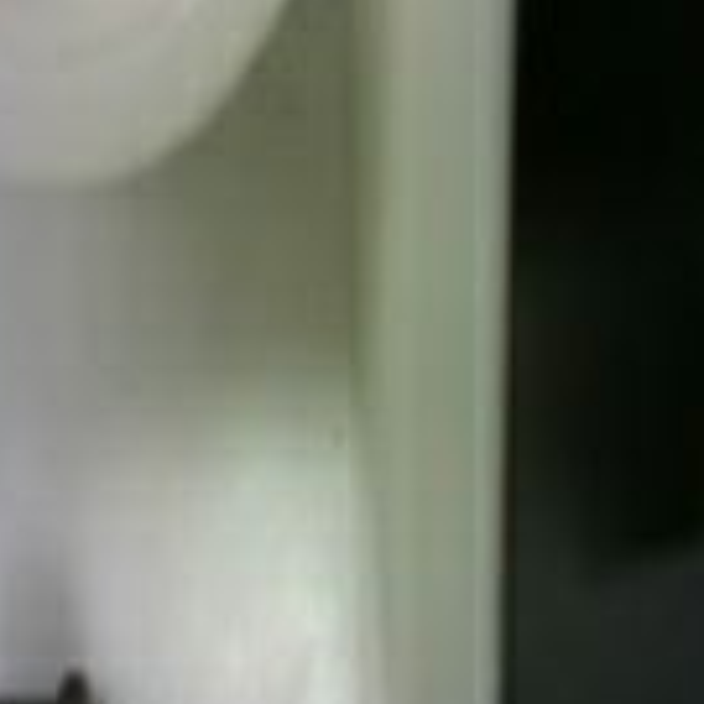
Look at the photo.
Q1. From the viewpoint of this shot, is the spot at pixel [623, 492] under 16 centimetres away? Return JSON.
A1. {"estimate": true}

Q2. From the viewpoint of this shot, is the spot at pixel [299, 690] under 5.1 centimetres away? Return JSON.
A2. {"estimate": false}

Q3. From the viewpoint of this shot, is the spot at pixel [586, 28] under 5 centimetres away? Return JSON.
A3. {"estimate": false}

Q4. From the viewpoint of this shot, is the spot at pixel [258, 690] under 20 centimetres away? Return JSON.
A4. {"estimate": true}

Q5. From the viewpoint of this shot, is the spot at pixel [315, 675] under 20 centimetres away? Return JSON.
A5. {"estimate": true}

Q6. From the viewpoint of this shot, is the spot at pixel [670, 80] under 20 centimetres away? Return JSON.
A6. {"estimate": true}

